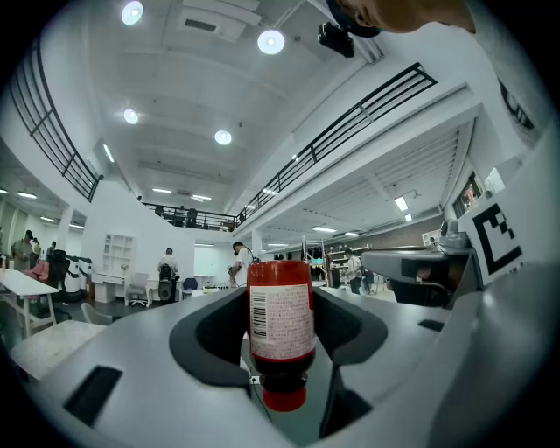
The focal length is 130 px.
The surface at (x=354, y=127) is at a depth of two hundred six centimetres.
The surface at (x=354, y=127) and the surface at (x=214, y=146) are five hundred twenty-two centimetres apart.
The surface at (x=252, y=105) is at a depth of three hundred forty-eight centimetres.
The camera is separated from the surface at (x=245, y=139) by four hundred seventy-eight centimetres.
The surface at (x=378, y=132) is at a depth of one hundred thirty-nine centimetres.
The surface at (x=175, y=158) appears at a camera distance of four hundred ninety centimetres.
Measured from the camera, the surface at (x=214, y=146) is four hundred eighty-five centimetres away.
